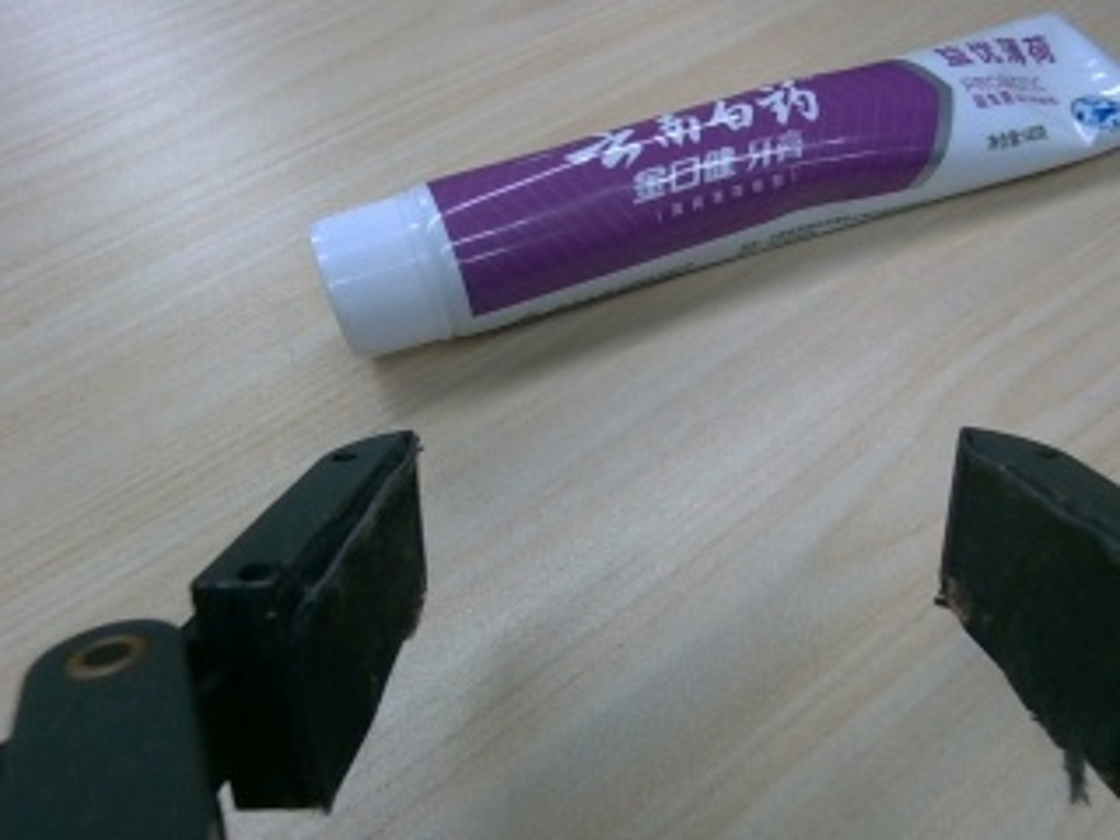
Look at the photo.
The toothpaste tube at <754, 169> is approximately 3.1 cm in width.
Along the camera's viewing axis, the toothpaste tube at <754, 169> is 14.9 cm out.
